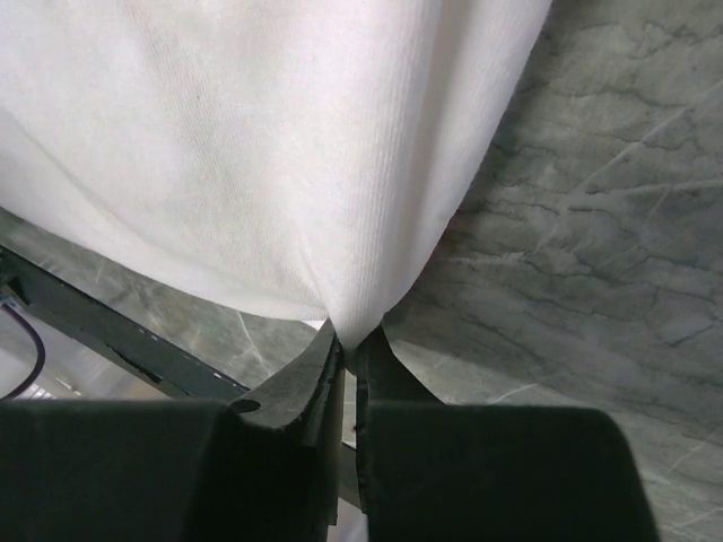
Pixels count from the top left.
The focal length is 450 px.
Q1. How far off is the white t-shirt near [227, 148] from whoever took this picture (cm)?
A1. 10 cm

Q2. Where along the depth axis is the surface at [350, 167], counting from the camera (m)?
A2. 0.09 m

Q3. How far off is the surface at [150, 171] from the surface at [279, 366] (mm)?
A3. 129 mm

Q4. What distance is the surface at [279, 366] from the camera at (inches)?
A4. 9 in

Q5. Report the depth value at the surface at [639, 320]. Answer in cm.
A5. 10 cm

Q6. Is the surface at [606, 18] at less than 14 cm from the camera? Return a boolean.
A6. True

